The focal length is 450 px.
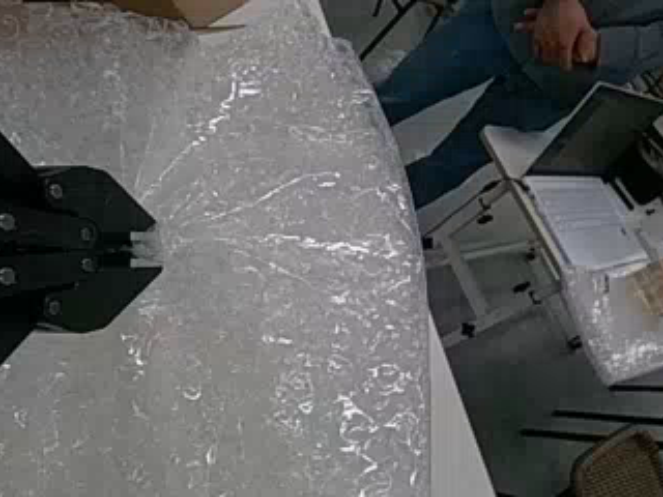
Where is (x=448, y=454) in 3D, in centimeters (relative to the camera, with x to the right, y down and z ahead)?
(11.2, 19.8, 42.7)

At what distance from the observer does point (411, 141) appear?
7.123ft

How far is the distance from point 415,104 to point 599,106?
0.467 meters

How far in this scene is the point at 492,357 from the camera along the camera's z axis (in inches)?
68.55

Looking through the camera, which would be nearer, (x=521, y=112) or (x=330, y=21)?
(x=521, y=112)

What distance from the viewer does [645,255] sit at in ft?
3.547

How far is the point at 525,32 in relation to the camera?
91.3 cm

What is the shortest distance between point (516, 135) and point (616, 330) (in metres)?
0.493

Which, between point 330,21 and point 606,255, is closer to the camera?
point 606,255

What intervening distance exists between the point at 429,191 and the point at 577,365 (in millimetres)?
1187

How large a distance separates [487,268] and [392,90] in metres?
1.003

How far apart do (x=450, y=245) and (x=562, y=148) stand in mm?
382

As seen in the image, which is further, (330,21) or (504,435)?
(330,21)

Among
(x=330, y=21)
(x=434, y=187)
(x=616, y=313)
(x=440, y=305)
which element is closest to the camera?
(x=616, y=313)

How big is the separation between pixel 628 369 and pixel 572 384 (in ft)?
4.023

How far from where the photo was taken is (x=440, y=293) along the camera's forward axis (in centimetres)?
169.7

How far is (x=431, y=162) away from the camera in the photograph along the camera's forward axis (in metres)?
1.318

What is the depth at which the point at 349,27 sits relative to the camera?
7.608ft

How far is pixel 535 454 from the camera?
1619 millimetres

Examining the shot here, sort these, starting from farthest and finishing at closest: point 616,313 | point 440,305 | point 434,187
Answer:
point 440,305 > point 434,187 > point 616,313

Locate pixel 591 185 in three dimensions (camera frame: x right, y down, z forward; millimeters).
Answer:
(662, -161, 1123)

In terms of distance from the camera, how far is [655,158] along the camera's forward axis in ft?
3.918

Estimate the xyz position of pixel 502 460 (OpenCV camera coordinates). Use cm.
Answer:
(59.3, 73.8, 154.3)
